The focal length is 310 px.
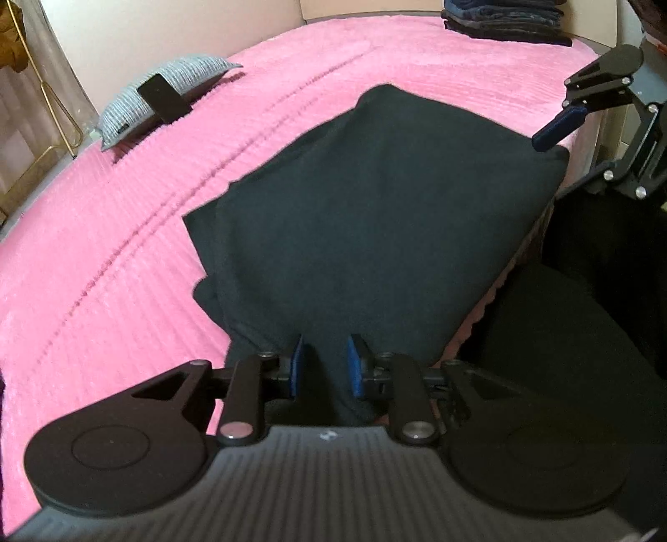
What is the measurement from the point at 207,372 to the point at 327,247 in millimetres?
140

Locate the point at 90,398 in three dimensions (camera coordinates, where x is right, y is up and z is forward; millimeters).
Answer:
(-228, -123, 211)

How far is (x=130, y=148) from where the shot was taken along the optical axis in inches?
25.85

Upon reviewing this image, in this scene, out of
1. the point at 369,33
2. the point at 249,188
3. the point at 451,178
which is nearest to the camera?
the point at 451,178

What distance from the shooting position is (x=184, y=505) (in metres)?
0.04

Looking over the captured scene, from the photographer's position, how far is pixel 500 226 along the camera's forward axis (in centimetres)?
19.0

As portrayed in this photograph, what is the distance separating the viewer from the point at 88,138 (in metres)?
1.12

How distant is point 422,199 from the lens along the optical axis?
0.702 ft

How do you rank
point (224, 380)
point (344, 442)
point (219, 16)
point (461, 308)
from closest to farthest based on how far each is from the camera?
point (344, 442) → point (224, 380) → point (461, 308) → point (219, 16)

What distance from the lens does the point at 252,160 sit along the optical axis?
0.37m

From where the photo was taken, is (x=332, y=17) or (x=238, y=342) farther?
(x=332, y=17)

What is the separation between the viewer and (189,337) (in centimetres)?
22.7

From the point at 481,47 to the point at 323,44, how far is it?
48.9 cm

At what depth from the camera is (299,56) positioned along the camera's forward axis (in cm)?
72.7

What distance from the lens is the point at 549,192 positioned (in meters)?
0.20

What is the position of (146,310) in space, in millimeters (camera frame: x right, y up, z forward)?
(-177, -40, 260)

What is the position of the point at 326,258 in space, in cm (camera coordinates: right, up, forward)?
(-0.4, 0.7, 21.1)

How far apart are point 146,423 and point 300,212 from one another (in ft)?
0.68

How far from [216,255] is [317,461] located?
0.22m

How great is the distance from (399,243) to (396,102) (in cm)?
19.9

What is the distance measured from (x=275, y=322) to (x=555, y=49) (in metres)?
0.89

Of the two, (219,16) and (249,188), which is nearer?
(249,188)
